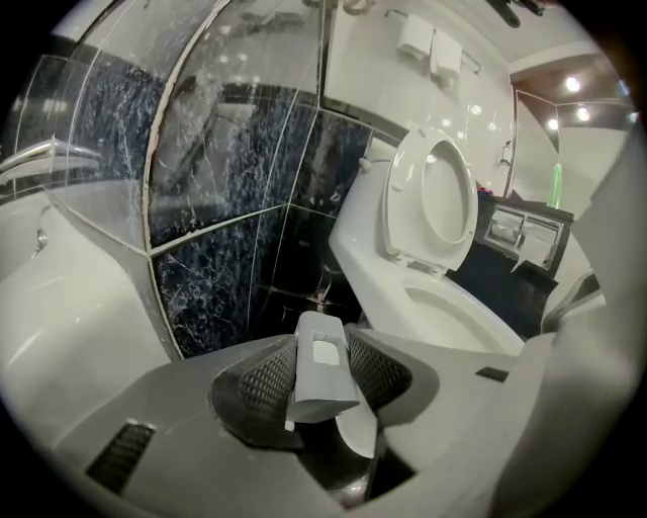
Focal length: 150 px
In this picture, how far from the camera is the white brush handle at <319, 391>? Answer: 5.8 cm.
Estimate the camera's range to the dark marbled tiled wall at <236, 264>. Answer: 22.9 cm.
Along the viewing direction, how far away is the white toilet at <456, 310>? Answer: 31.7 cm.
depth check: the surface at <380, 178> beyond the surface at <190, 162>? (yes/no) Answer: Yes.
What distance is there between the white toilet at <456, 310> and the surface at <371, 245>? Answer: 30.0 cm.
